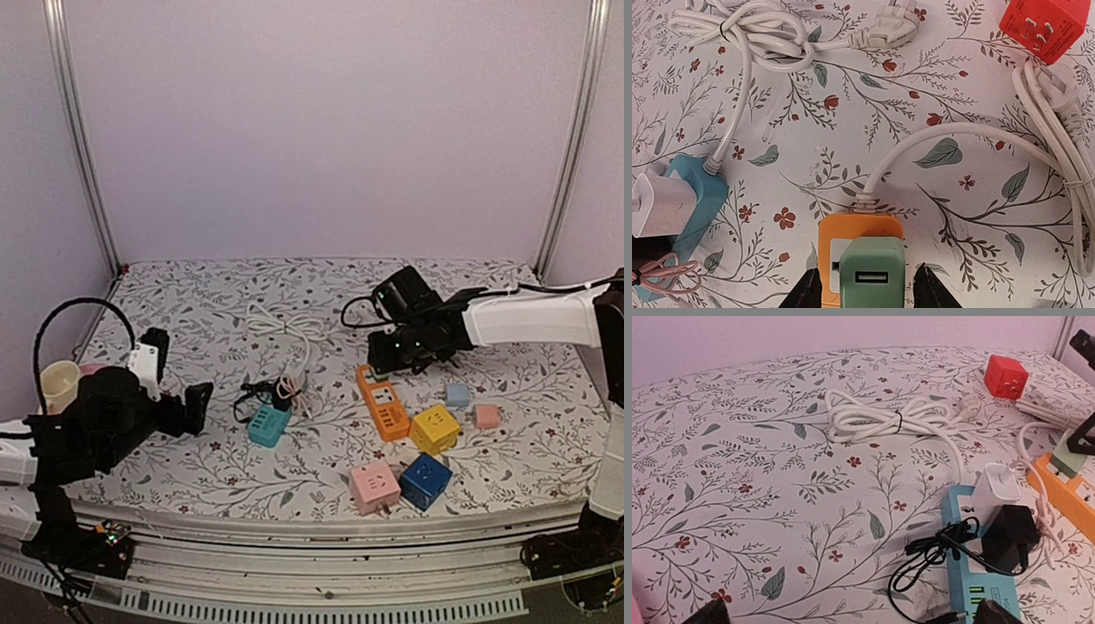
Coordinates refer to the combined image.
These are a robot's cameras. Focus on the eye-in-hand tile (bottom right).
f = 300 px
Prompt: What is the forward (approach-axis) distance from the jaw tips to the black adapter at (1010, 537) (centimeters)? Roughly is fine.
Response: 9 cm

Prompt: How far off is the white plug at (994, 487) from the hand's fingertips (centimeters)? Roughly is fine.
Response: 18 cm

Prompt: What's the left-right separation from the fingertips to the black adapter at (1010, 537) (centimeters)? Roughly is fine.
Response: 11 cm right

